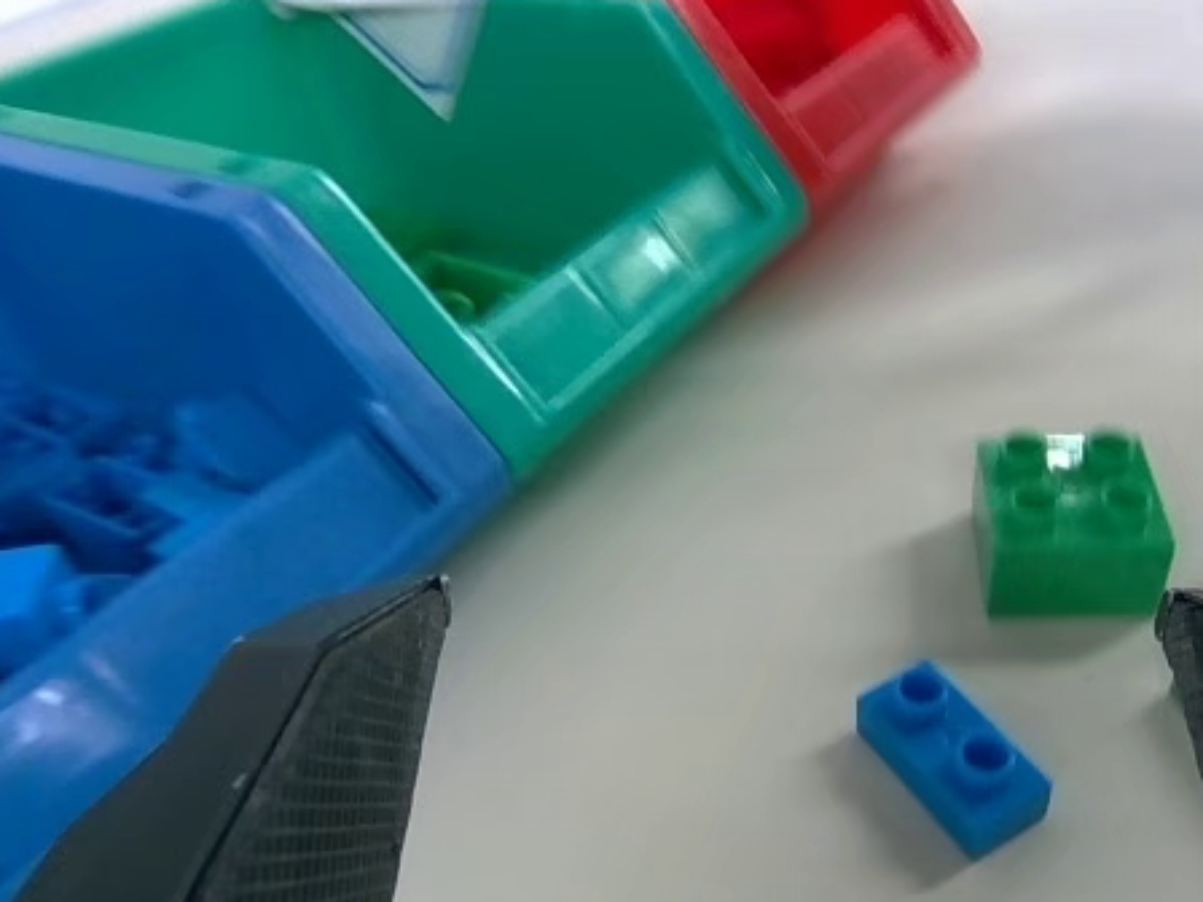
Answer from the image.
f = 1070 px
Trimming the picture strip by strip from its bottom, does the red block @ (x=820, y=12) survive longer than the blue block @ (x=962, y=766)?
Options: yes | no
=> yes
Which half, top or bottom, does the red block @ (x=820, y=12) occupy after the frame is given a three-quarter turn clockwise?
Options: bottom | top
=> top
